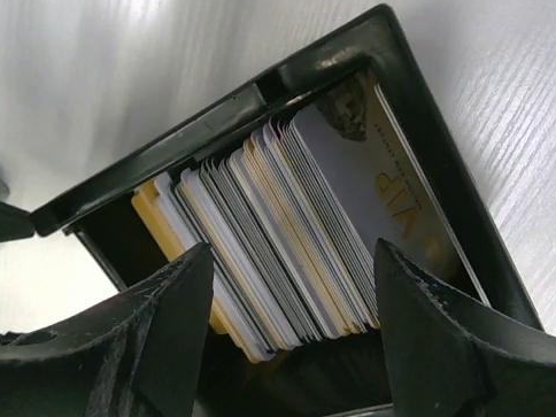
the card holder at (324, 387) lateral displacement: 0.011 m to the right.
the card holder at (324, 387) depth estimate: 0.172 m.
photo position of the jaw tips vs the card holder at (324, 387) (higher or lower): Higher.
